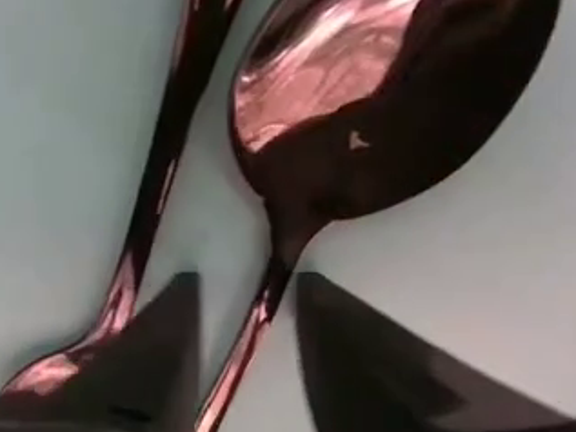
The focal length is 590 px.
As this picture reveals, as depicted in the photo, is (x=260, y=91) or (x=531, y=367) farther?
(x=531, y=367)

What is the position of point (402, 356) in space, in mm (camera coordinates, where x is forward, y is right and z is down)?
(76, 14, 17)

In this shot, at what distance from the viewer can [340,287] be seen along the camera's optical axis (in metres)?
0.099

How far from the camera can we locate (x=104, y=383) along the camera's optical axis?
6.3 centimetres

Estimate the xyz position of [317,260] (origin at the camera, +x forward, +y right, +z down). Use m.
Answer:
(0.097, 0.004, 0.007)

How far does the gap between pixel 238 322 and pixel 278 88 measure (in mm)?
40

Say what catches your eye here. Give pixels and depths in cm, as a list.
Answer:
- dark spoon (391, 53): 8.0 cm

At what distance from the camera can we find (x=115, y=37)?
0.075m

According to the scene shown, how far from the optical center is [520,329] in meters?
0.116

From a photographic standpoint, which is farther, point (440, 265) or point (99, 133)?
point (440, 265)

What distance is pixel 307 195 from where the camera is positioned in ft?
0.290

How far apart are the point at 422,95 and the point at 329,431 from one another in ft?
0.167

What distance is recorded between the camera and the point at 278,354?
0.107m

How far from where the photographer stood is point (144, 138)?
8.2 cm

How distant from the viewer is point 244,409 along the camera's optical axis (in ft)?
0.370

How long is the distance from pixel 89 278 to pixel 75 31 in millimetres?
39
